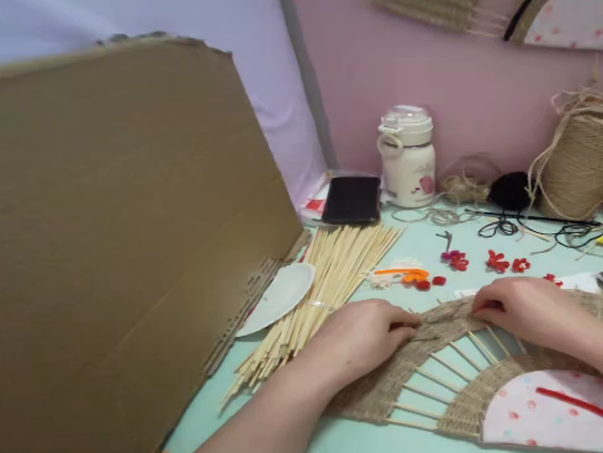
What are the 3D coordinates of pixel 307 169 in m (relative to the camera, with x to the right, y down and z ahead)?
(0.014, -0.112, 0.649)

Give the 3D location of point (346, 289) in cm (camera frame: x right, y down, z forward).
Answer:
(4.9, 9.7, 46.5)

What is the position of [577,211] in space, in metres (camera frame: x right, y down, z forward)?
(0.402, -0.043, 0.504)

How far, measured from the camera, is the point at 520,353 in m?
0.311

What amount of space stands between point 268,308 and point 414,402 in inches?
8.44

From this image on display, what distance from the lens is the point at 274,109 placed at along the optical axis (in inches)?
22.78

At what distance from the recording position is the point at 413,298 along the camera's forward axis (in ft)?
1.409

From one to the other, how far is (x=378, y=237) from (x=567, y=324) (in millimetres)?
324

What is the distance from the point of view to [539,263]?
0.428m

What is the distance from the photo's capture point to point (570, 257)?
1.402 feet

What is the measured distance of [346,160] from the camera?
2.338ft

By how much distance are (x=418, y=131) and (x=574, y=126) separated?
205mm

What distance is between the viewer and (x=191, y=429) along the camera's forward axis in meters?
0.347

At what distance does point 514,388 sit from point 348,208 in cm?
60.9

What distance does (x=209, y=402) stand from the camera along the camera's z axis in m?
0.364

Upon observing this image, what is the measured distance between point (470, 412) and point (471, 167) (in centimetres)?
49.3

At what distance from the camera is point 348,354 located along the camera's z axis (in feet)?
0.952

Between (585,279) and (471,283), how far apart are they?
139mm
